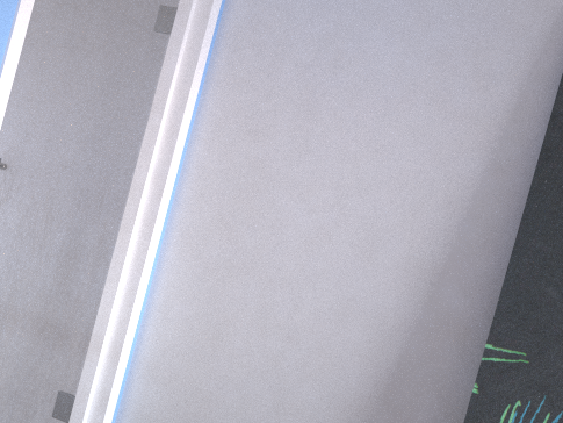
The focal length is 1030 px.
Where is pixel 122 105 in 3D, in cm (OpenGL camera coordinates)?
(-60, 40, -387)

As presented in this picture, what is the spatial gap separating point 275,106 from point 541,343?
126 cm

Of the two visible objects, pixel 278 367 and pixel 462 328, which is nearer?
pixel 462 328

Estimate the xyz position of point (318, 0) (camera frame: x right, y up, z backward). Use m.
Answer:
(0.13, 0.75, -3.70)

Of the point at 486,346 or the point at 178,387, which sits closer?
the point at 486,346

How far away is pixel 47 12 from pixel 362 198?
60.2 inches

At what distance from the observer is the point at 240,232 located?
3707 mm

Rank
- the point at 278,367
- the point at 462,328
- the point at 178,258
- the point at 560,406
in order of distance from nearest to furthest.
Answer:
1. the point at 560,406
2. the point at 462,328
3. the point at 278,367
4. the point at 178,258

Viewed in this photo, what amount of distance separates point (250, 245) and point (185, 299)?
325 mm

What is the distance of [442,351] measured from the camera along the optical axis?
3333mm

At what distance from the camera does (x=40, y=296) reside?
12.8 ft

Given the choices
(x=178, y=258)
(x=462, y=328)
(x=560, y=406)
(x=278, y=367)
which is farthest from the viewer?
(x=178, y=258)

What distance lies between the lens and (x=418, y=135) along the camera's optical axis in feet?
11.4

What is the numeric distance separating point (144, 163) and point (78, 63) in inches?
20.8

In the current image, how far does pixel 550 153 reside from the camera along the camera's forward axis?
320cm

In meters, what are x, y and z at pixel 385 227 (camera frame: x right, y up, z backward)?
(0.34, -0.05, -3.47)

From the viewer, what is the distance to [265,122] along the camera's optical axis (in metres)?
3.73

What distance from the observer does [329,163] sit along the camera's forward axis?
3.60m

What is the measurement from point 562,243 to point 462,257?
340 millimetres

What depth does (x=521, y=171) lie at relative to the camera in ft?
10.9

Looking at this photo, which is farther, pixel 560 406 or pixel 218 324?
pixel 218 324

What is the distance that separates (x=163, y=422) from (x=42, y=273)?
2.43ft

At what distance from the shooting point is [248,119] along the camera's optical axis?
3.76m
